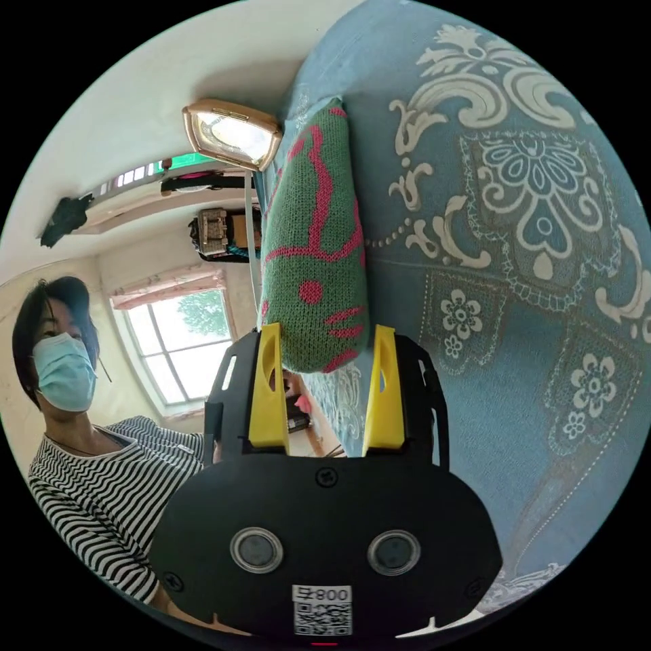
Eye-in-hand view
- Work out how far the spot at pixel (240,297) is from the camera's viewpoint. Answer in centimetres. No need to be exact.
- 308 centimetres
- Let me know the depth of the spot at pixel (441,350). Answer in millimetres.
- 135 millimetres
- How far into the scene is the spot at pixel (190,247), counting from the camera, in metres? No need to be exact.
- 2.39 metres
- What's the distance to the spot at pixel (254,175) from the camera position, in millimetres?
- 765 millimetres
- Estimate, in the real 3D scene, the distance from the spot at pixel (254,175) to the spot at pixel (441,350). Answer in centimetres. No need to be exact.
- 115 centimetres
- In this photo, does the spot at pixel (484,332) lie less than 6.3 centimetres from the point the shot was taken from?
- no
